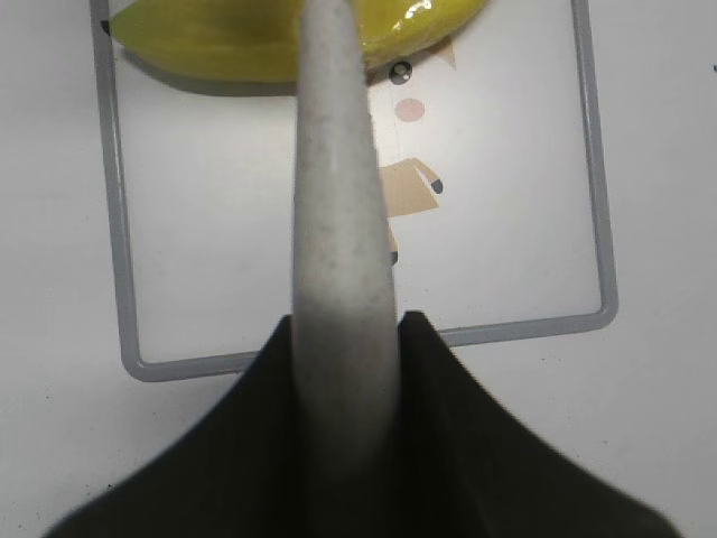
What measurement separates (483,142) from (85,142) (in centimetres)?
17.8

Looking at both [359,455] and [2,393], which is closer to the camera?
[359,455]

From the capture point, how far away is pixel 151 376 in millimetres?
246

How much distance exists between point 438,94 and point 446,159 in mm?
30

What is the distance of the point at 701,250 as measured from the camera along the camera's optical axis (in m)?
0.261

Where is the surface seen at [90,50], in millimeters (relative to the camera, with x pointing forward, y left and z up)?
(245, 120, 87)

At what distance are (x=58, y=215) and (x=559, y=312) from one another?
0.753ft

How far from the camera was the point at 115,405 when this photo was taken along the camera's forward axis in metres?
0.248

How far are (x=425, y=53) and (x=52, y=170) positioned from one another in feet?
0.572

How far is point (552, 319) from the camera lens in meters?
0.254

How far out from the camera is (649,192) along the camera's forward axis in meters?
0.259

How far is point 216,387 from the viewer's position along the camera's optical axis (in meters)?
0.250

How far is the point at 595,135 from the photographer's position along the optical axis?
0.256 m

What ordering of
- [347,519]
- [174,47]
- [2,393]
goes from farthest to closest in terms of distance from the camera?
[2,393], [174,47], [347,519]

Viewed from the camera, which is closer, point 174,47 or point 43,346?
point 174,47

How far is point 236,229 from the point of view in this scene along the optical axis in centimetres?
24.6

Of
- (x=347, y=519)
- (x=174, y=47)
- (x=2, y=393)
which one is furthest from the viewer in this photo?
(x=2, y=393)

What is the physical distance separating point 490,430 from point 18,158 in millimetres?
247

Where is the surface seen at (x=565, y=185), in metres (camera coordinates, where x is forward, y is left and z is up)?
(0.255, -0.094, 0.029)

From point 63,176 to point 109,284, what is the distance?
0.051 metres

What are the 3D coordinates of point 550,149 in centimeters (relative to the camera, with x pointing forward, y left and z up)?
(25.5, -8.8, 4.5)

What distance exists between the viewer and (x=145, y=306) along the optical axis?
245 mm

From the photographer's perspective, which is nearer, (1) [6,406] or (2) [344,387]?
(2) [344,387]
